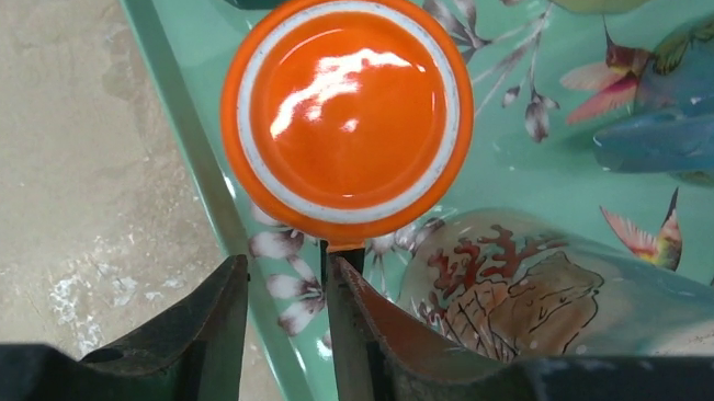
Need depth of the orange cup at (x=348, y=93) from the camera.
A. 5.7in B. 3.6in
A. 5.7in
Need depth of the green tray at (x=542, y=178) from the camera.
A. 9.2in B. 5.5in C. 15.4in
A. 9.2in
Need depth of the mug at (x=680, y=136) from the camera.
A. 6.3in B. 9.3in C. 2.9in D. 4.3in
A. 6.3in
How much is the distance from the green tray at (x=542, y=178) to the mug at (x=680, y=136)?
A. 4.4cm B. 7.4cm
B. 7.4cm
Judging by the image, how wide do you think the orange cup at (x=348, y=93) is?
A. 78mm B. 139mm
A. 78mm
